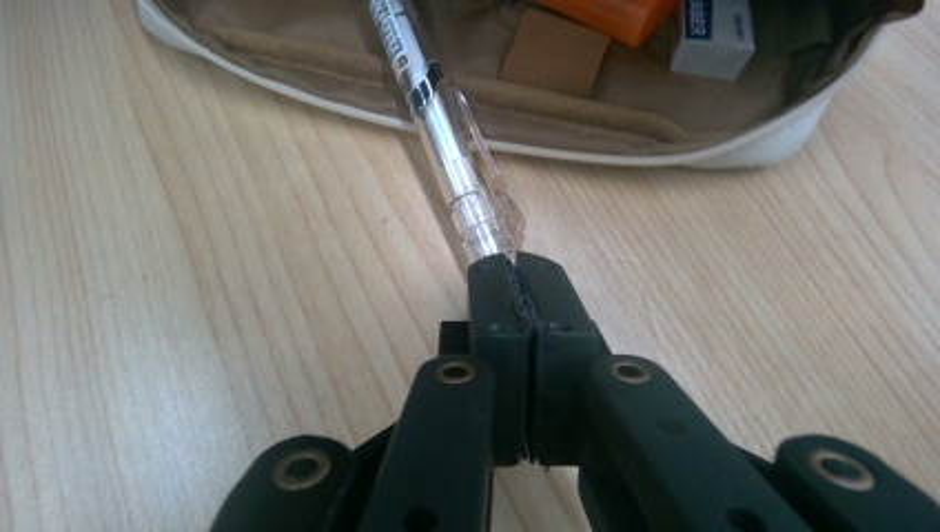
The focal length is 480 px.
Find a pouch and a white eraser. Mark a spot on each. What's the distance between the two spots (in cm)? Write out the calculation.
Pouch: at (657, 116), depth: about 13.2 cm
White eraser: at (712, 52), depth: about 12.8 cm
Difference across the image: about 2.1 cm
Depth difference = 13.2 - 12.8 = 0.4 cm
Distance = sqrt(difference across the image^2 + depth difference^2) = sqrt(2.1^2 + 0.4^2) = 2.1 cm
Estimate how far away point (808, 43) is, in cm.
13.4
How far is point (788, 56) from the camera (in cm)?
13.6
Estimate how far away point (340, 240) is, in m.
0.124
